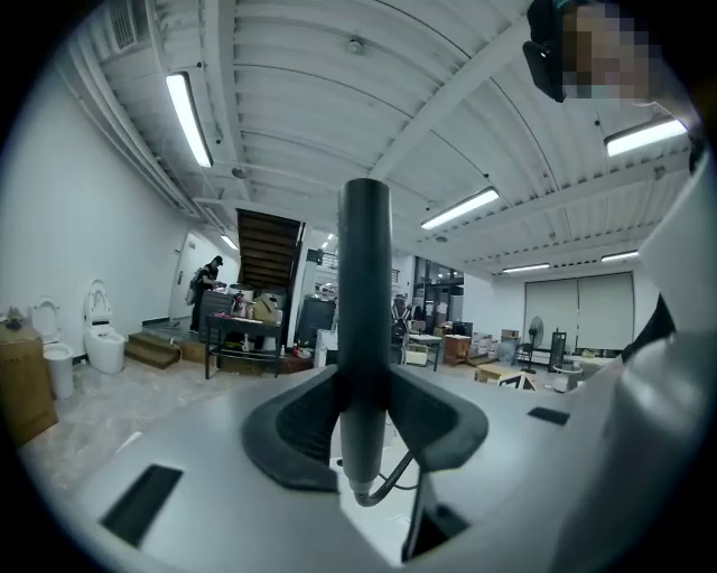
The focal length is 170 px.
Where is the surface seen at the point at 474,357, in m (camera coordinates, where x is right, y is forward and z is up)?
(3.302, 4.080, -2.074)

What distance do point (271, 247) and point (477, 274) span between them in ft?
19.056

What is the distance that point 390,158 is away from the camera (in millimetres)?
1473

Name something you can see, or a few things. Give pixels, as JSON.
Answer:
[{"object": "handle", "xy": [364, 337]}]

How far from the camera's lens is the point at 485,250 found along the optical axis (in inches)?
130.56

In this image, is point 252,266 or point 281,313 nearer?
point 281,313

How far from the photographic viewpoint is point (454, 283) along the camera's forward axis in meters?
6.087

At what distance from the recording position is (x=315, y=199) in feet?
8.328

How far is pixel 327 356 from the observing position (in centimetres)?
222.7

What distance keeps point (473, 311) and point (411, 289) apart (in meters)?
2.671

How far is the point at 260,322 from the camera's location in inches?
79.04

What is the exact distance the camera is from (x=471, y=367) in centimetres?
352.9

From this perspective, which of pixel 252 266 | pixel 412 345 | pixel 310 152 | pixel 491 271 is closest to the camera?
pixel 310 152

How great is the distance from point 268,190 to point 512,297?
7099mm

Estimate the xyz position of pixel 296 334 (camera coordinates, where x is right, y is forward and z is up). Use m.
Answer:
(-1.148, 2.906, -0.887)

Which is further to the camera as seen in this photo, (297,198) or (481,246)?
(481,246)

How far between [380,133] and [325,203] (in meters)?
1.535

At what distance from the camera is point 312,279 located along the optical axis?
156.54 inches
